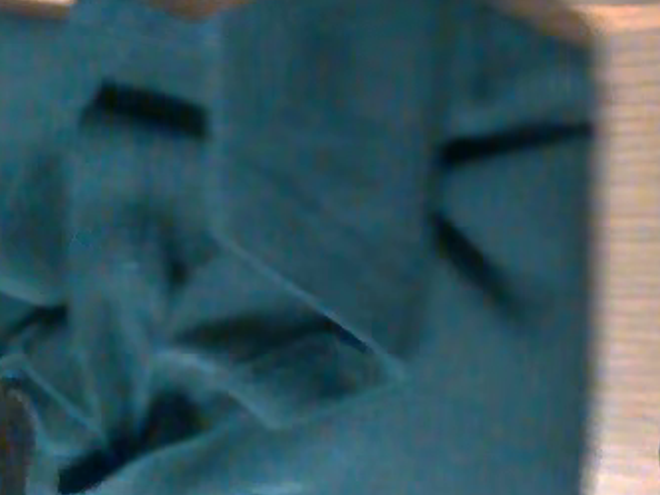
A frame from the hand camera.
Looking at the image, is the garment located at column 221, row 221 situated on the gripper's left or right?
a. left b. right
a.

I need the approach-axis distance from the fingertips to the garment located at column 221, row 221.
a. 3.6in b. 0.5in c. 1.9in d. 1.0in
a.

